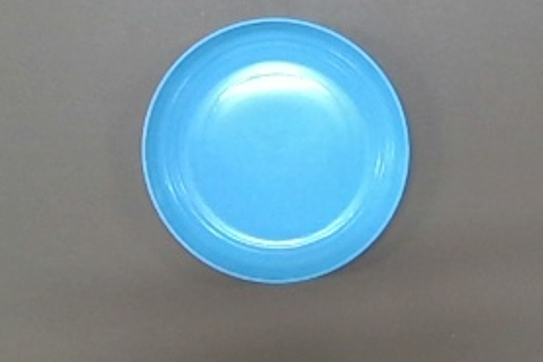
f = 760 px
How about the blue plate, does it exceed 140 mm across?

Yes

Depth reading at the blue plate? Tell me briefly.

The depth is 583 mm.

